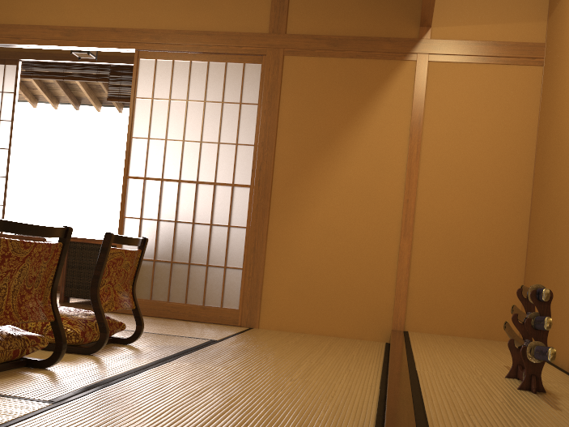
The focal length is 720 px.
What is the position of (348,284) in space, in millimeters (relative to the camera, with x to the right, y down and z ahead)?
(441, 493, 4952)

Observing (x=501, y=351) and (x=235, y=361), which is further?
(x=501, y=351)

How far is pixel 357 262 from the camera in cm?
495

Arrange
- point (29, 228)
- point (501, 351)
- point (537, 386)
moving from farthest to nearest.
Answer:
point (501, 351), point (537, 386), point (29, 228)

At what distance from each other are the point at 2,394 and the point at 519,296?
6.64 feet

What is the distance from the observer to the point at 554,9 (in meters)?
4.71

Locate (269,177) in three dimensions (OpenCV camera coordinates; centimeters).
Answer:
(-11, -26, 509)

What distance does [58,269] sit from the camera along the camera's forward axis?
2669 mm

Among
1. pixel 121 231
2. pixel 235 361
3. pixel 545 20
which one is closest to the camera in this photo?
pixel 235 361

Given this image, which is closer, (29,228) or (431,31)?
(29,228)

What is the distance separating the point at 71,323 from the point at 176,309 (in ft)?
6.62

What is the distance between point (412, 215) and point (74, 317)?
2.52 metres

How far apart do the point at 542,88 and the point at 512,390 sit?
279 cm

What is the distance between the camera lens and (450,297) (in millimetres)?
4840

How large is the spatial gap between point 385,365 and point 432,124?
193cm

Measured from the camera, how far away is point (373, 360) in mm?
3829

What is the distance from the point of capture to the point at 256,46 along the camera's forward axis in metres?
5.17

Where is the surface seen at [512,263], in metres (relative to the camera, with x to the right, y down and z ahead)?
(1.52, 0.34, 4.80)

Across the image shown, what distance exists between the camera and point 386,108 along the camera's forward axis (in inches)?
197

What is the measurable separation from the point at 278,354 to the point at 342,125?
6.35 ft

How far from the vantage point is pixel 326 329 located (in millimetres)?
4950

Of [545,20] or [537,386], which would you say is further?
[545,20]

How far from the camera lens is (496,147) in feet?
16.0
